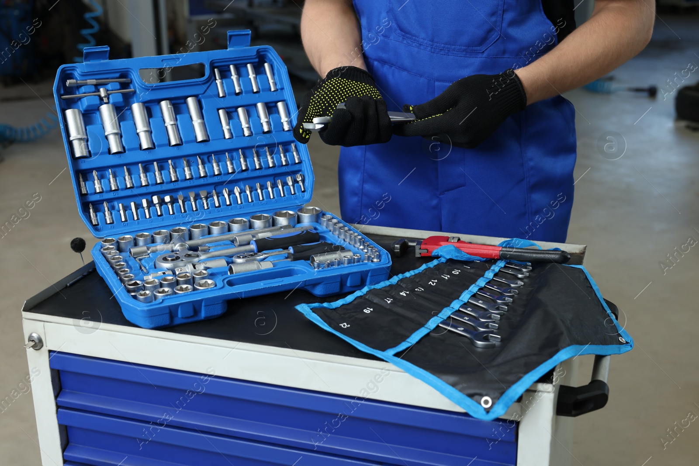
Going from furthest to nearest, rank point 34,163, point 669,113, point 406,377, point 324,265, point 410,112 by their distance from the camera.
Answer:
point 669,113 > point 34,163 > point 410,112 > point 324,265 > point 406,377

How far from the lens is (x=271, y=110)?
3.78 feet

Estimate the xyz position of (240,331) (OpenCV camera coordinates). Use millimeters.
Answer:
(-129, 116, 754)

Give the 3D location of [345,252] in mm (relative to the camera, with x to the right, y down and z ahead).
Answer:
(-5, 27, 886)

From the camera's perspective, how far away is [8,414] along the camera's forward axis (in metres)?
1.70

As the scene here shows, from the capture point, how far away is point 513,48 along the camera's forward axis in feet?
3.41

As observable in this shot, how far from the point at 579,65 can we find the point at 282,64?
0.49m

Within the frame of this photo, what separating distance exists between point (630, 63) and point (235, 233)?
616cm

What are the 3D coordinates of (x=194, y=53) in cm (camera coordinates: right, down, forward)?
(-25, -29, 104)

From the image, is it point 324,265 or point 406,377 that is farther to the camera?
point 324,265

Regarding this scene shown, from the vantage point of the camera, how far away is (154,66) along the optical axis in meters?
1.02

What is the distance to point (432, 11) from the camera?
1.04m

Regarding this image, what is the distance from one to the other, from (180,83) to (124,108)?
0.10 m

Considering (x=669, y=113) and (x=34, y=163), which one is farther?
(x=669, y=113)

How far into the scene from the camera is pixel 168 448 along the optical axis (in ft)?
2.54

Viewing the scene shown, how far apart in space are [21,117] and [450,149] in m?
4.05

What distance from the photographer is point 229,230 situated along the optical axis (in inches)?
39.6

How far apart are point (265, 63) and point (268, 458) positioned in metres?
0.69

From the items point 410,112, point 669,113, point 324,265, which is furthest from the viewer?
point 669,113

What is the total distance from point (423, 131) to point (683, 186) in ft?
9.22

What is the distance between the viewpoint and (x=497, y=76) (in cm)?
97

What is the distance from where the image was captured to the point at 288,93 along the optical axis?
1.12 m

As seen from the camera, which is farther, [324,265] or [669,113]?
[669,113]
